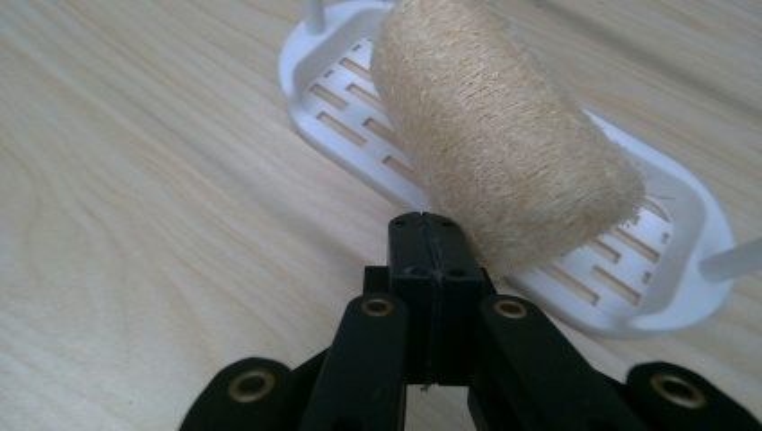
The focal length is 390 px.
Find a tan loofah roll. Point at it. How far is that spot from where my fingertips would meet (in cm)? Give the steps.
Where the fingertips would meet: pixel (411, 238), depth ≈ 11.2 cm
Tan loofah roll: pixel (525, 173), depth ≈ 9.6 cm
Forward = object depth - fingertip depth = 9.6 - 11.2 = -1.6 cm
Right of the fingertips ≈ 2.7 cm
Down from the fingertips ≈ -1.7 cm
Distance = √(forward² + right² + down²) = √((-1.6)² + 2.7² + (-1.7)²) = 3.6 cm
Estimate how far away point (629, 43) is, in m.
0.179
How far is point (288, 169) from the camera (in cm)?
14.2
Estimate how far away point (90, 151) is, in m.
0.140
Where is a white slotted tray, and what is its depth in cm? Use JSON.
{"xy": [628, 288], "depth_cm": 13.0}
